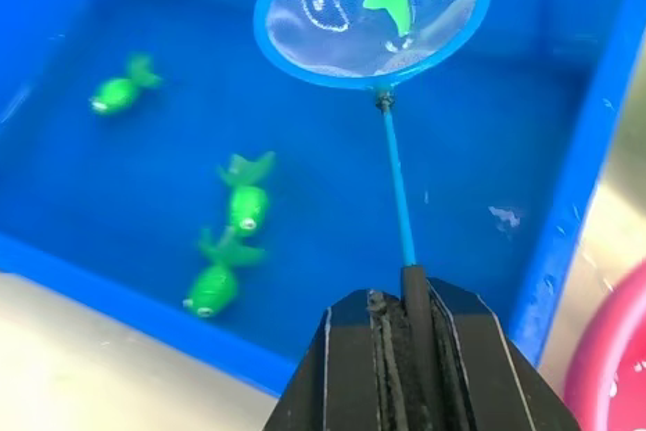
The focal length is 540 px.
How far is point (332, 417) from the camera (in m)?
0.06
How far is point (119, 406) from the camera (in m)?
0.22
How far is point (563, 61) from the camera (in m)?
0.23
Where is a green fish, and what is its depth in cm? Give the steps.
Position in the image: (118, 93)
Edges: (93, 110), (149, 68)
Span in the image = sqrt((149 - 93)**2 + (110 - 68)**2) = 70 px
True span ~ 3.4 cm
Depth = focal length * true span / span in the image = 540 * 3.4 / 70 = 26.2 cm
